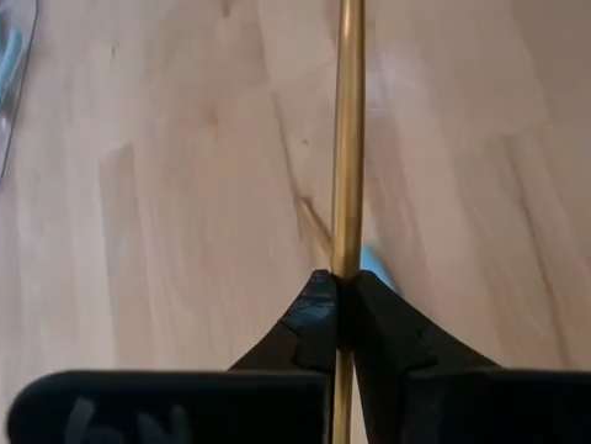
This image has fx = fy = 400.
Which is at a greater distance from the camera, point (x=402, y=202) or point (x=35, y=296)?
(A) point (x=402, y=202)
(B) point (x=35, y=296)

B

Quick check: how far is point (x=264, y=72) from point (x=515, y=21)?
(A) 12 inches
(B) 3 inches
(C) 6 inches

C

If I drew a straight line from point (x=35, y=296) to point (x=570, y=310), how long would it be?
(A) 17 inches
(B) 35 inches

A

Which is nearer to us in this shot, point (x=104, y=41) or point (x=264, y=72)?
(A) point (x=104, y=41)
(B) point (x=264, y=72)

B

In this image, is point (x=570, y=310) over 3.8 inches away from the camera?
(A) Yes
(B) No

A

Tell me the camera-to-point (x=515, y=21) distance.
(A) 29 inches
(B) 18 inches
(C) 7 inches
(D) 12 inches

C

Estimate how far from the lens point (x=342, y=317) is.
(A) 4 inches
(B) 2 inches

A

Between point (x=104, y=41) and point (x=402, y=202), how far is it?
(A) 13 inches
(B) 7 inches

A

